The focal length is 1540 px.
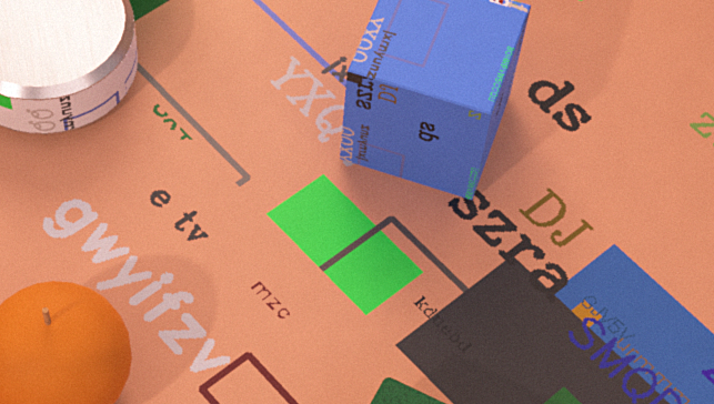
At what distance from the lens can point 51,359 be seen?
59.6 centimetres

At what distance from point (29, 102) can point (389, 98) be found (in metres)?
0.163

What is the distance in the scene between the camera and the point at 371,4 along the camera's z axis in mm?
774

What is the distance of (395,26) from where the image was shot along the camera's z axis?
679mm

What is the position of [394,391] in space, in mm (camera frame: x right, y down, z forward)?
(15, 76, 619)

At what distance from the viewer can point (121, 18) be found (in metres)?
0.714

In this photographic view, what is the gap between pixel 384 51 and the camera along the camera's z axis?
0.671 m

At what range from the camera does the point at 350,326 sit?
2.207ft

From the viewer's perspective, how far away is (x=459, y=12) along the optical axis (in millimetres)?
686

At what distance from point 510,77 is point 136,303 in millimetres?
197

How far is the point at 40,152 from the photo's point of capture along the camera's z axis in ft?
2.339

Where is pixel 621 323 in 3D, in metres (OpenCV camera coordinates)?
(0.117, 0.054, 0.682)

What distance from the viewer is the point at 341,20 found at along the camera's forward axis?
767 mm

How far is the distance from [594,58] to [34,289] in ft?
1.004

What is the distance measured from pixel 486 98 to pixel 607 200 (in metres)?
0.094

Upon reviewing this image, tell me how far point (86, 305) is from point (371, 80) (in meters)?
0.157

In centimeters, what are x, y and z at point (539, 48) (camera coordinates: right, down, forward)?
(9.0, -7.6, 76.5)
